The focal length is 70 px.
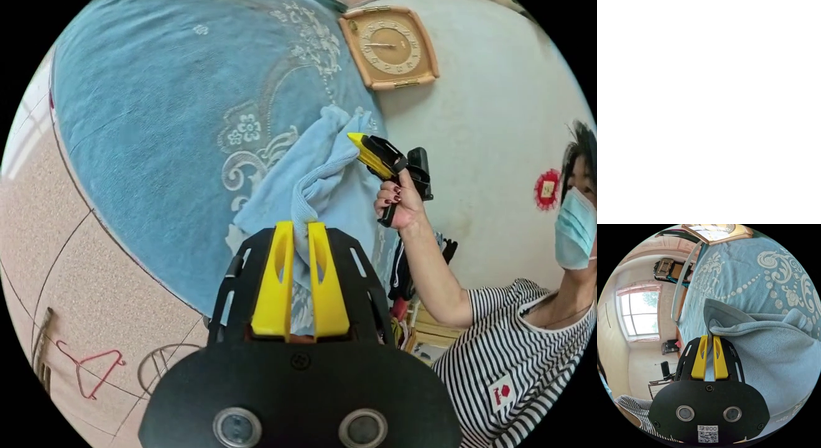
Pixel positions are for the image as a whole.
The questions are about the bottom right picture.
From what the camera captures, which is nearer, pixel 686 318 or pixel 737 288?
pixel 737 288

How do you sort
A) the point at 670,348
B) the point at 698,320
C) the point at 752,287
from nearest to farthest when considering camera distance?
the point at 752,287 → the point at 698,320 → the point at 670,348

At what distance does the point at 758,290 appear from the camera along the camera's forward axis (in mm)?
166

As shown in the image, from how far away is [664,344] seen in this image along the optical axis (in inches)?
186.53

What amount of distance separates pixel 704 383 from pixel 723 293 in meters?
0.380

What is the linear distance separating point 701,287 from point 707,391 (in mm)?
626

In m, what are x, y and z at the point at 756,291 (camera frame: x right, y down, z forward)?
(0.176, -0.181, 0.172)

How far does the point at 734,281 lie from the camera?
9.24 inches

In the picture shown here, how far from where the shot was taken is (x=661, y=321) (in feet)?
11.554

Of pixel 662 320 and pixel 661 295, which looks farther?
pixel 662 320

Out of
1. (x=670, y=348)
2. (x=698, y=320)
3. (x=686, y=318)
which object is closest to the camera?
(x=698, y=320)

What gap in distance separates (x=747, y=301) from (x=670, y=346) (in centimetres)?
567.7

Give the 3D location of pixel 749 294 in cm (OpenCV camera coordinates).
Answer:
(15.5, -17.2, 20.0)

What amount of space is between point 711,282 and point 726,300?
21.9 centimetres

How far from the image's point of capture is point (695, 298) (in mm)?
541

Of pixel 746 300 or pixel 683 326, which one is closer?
pixel 746 300

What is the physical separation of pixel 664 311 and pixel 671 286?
1.488 meters

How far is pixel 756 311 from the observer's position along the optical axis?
0.192m

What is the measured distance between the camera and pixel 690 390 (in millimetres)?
44

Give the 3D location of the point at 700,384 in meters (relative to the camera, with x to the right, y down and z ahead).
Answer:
(-0.008, 0.039, 0.049)

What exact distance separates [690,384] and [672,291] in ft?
13.391

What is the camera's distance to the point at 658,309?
293.0 centimetres

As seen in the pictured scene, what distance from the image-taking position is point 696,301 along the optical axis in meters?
0.532
